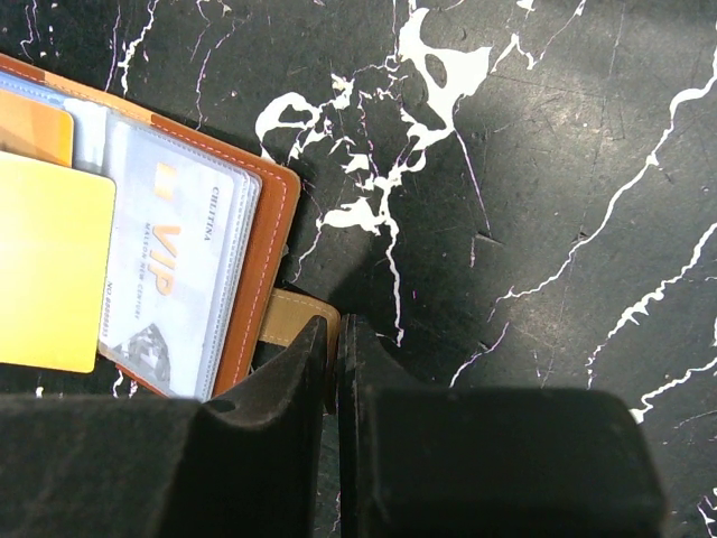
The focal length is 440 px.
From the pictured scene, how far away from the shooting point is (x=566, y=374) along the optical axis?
0.144 m

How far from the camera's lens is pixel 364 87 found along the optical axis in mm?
132

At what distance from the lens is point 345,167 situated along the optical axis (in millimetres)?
140

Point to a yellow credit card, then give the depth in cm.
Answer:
(56, 263), 16.4 cm

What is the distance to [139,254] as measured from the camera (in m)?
0.155

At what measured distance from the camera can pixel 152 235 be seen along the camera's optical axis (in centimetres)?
15.1

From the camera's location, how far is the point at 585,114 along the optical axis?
0.121m

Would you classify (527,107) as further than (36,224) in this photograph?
No

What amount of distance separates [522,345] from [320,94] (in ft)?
0.338

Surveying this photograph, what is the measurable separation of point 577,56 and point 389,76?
51 millimetres

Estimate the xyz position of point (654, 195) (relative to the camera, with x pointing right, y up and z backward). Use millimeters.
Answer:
(83, 22, -123)

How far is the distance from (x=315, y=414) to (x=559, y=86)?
0.110 meters

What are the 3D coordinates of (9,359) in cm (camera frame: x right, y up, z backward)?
(-14.2, -3.5, -17.7)

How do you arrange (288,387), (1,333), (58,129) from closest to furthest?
(288,387) → (58,129) → (1,333)

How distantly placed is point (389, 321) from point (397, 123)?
0.212 ft

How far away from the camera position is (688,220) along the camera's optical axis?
123mm

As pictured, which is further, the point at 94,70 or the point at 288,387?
the point at 94,70

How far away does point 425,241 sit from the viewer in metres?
0.142
